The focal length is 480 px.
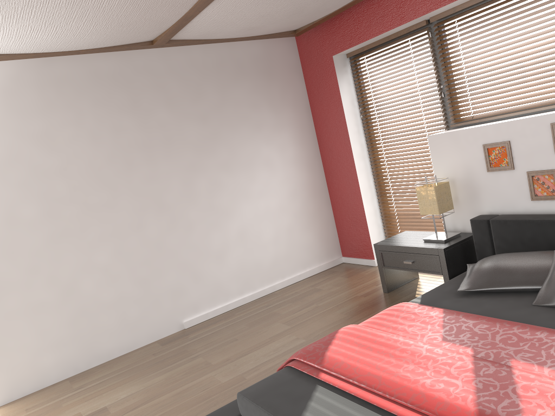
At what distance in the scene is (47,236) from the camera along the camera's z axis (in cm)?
368

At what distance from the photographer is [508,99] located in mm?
3482

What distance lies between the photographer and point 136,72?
4.07 metres

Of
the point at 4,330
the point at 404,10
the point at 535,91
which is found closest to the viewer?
the point at 535,91

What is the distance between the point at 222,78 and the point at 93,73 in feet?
3.81

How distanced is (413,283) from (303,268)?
125cm

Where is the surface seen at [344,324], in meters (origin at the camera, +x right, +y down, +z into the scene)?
(0.50, 0.86, 3.55)

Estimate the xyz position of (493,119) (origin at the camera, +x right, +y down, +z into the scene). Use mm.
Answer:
(1612, -661, 3587)

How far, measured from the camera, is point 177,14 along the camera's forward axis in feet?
10.3

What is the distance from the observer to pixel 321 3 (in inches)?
140

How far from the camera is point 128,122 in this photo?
4.03 m

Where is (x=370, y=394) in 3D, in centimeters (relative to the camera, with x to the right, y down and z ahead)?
(37, 75, 193)

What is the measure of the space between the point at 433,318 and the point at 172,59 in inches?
122

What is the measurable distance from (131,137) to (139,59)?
673mm

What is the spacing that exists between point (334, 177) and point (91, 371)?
2.88m

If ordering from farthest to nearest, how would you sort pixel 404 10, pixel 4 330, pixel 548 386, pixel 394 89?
pixel 394 89, pixel 404 10, pixel 4 330, pixel 548 386

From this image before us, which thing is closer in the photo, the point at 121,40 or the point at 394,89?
the point at 121,40

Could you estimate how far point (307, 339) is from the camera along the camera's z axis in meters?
3.43

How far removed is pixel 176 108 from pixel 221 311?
1.88 m

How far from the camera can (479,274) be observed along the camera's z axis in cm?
277

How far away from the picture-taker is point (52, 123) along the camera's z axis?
12.2 ft

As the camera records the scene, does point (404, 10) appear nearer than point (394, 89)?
Yes
